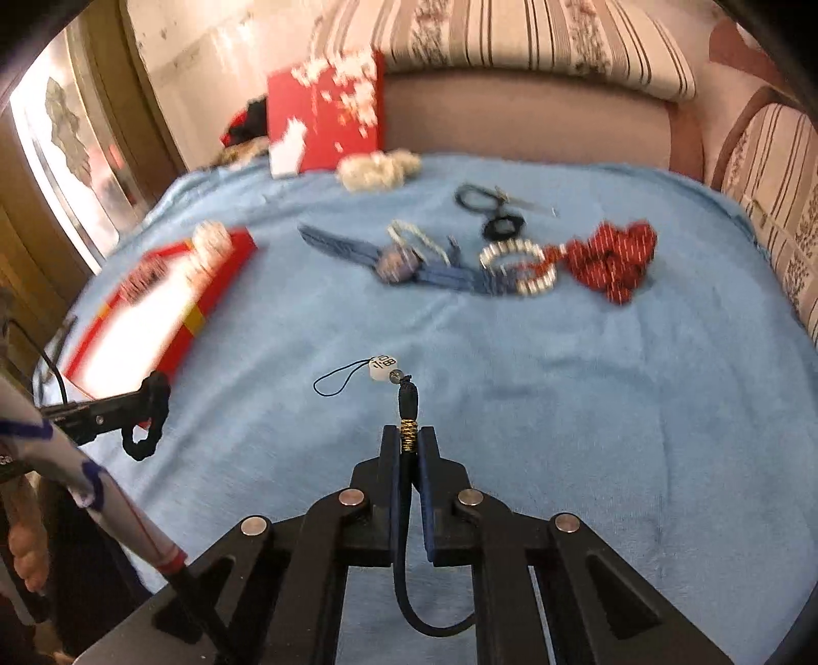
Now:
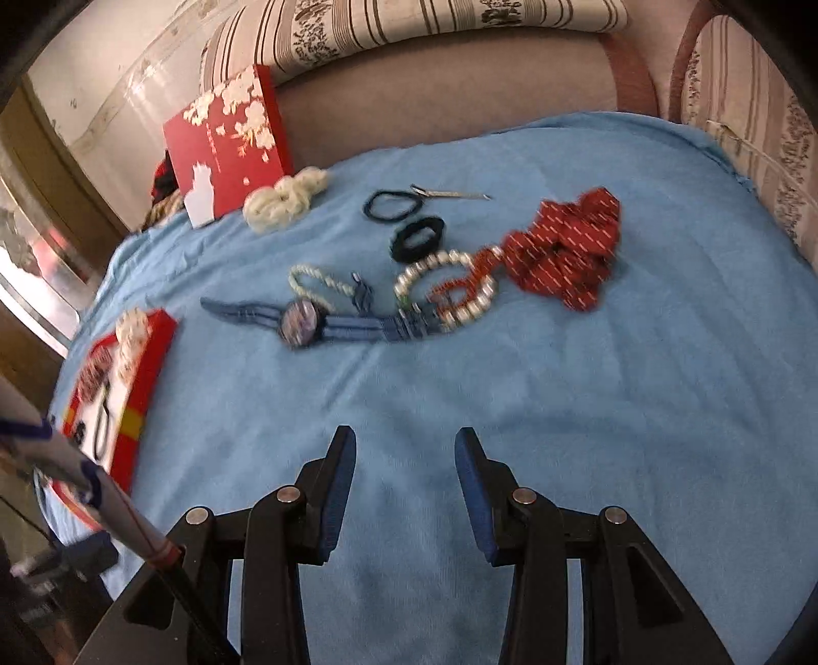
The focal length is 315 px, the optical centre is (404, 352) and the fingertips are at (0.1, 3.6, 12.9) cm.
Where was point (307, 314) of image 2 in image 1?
[405, 257]
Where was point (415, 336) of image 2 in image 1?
[496, 293]
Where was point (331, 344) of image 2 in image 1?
[421, 286]
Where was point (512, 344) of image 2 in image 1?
[566, 314]
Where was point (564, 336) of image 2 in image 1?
[604, 317]
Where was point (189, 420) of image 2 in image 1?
[264, 326]
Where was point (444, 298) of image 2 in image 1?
[519, 272]
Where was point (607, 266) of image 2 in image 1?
[641, 276]
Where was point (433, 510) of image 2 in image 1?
[502, 413]
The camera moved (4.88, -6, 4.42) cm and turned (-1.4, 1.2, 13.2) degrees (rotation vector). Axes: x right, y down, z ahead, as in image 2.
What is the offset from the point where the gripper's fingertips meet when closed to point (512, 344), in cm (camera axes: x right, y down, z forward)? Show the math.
Same point in image 1: (566, 314)
Lens distortion: too large to triangulate
Estimated depth ≈ 18.5 cm
Right of the camera ≈ 6.6 cm
Down from the camera ≈ -0.5 cm
Offset = (right, down, depth) - fingertips = (6.6, -0.5, 18.5) - (0.1, 3.6, 12.9) = (6.5, -4.1, 5.6) cm
Between the fingers? no
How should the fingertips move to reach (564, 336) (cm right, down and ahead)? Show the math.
Same point in image 1: (604, 317)
Lens distortion: too large to triangulate
Estimated depth ≈ 17.5 cm
Right of the camera ≈ 9.8 cm
Down from the camera ≈ -0.9 cm
Offset = (right, down, depth) - fingertips = (9.8, -0.9, 17.5) - (0.1, 3.6, 12.9) = (9.7, -4.5, 4.6) cm
Between the fingers? no
